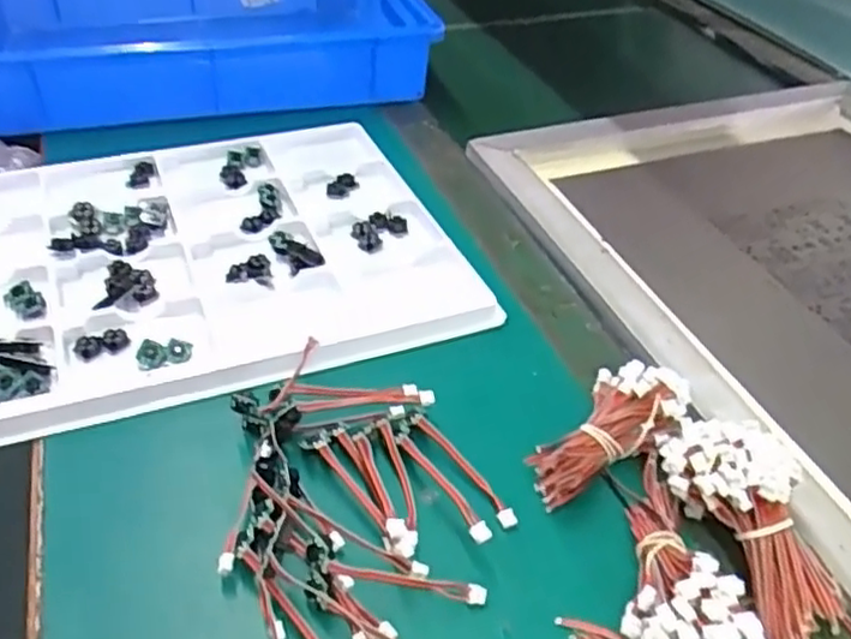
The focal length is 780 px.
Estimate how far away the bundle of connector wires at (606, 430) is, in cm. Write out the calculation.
Opposite edges: (535, 487), (687, 381)
Real size ≈ 9.8 cm
Size in pixels = √((687 − 535)² + (487 − 381)²) = 185 px
Distance = focal length × real size / size in pixels = 780 × 9.8 / 185 = 41.3 cm
